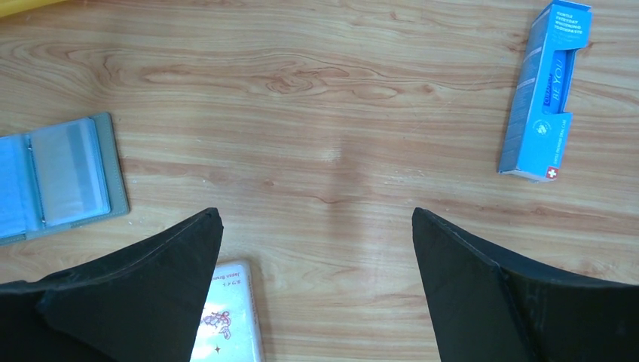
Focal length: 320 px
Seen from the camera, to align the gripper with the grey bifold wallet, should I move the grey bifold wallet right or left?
right
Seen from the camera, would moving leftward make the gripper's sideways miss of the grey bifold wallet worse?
no
